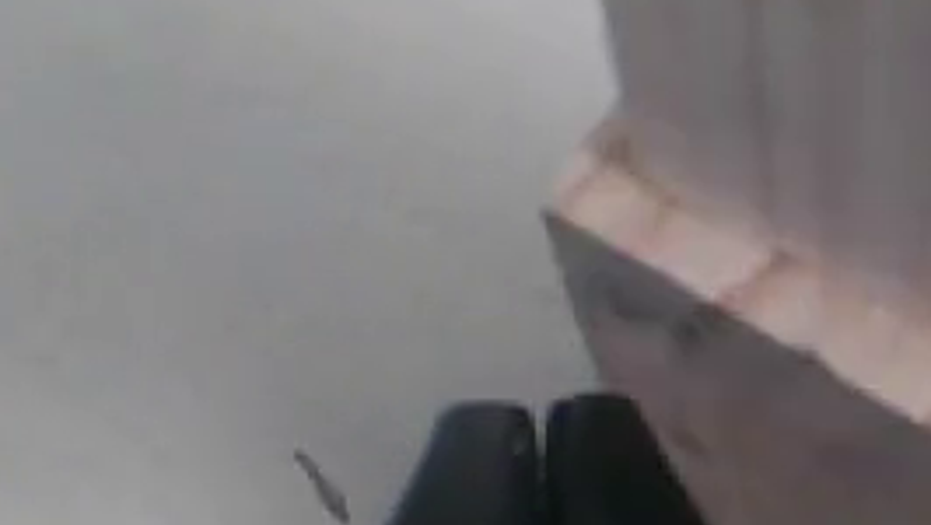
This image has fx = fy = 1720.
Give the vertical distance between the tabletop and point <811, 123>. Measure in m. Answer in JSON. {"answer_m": 0.162}
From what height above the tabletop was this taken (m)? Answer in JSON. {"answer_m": 0.237}
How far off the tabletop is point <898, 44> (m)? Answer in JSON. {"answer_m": 0.172}
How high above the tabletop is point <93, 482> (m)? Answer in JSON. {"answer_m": 0.000}
